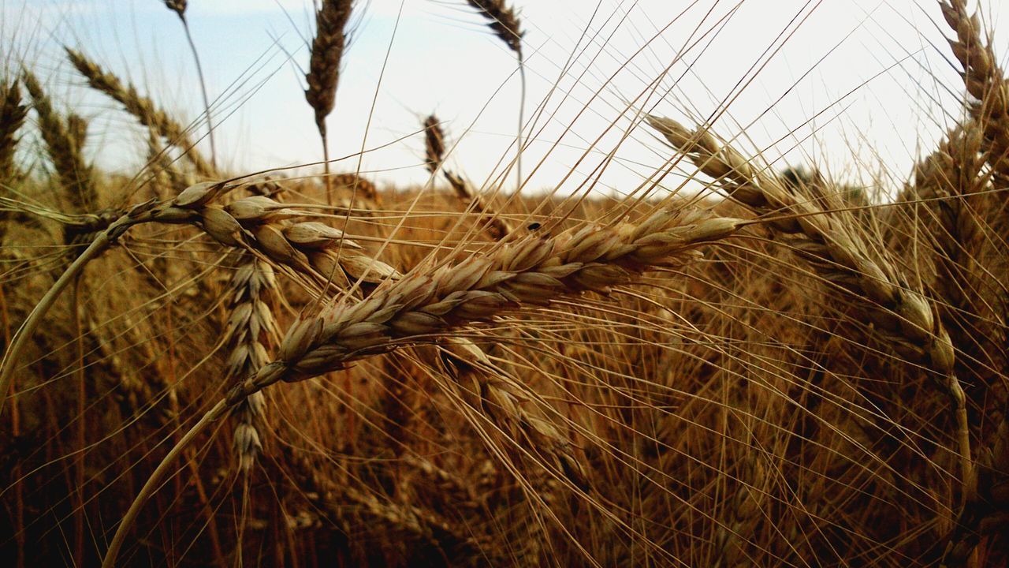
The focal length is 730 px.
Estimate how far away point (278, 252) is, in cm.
15.8
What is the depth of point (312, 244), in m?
0.16
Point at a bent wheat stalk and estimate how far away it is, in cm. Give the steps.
Position in the image: (465, 305)
Opposite edges: (107, 553), (738, 219)
Size in pixels = √((738 - 107)² + (553 - 219)²) = 714 px
Physical size ≈ 13.5 cm
Depth = focal length · physical size / size in pixels = 730 · 13.5 / 714 = 13.8 cm
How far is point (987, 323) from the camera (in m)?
0.20
